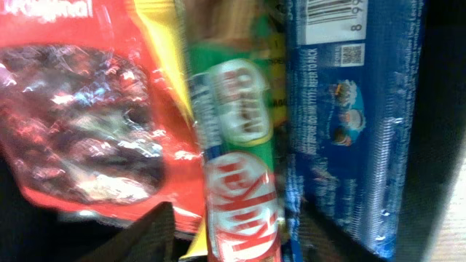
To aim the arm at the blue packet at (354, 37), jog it 1.3 inches to the right and 2.6 inches up.
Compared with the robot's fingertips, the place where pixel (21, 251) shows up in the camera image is lower.
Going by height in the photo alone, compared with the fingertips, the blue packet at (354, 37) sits higher.
